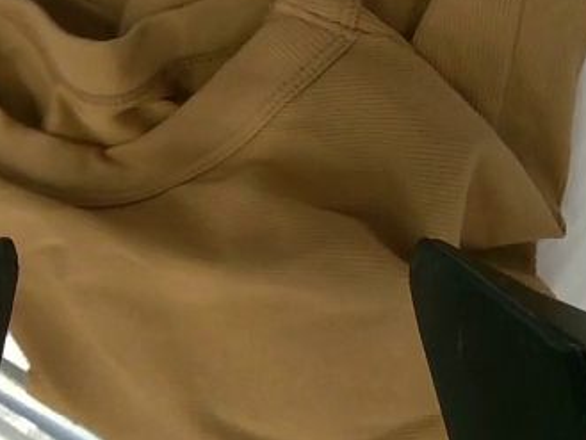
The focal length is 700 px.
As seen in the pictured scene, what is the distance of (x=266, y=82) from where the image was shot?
0.718ft

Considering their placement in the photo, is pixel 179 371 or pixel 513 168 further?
pixel 179 371

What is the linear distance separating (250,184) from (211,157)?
20mm

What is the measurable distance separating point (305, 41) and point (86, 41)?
2.72 inches

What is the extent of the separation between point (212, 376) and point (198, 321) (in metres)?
0.020

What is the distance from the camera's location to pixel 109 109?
0.739 ft

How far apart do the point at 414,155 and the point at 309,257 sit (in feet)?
0.140

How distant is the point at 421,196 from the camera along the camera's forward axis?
0.209m

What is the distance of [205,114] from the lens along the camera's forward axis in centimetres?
22.9

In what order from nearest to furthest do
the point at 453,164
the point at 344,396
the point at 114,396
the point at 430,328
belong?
the point at 430,328
the point at 453,164
the point at 344,396
the point at 114,396

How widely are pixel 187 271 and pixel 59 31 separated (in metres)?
0.088

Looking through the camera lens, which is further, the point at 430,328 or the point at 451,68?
the point at 451,68

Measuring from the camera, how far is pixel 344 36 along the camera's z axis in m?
0.217

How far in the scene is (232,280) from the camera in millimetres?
214

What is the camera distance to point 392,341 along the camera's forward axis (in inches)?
8.49

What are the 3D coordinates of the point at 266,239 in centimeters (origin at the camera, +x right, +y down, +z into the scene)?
(-0.8, 0.6, 21.4)

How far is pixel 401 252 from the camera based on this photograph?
208 mm

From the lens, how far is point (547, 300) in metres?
0.114

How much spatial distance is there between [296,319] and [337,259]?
24 mm

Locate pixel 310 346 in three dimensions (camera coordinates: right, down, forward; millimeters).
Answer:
(5, 39, 221)

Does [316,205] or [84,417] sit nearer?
[316,205]

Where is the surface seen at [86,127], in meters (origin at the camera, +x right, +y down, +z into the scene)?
(-0.073, -0.033, 0.241)

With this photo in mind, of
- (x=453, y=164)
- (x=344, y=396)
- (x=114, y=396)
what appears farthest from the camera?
(x=114, y=396)
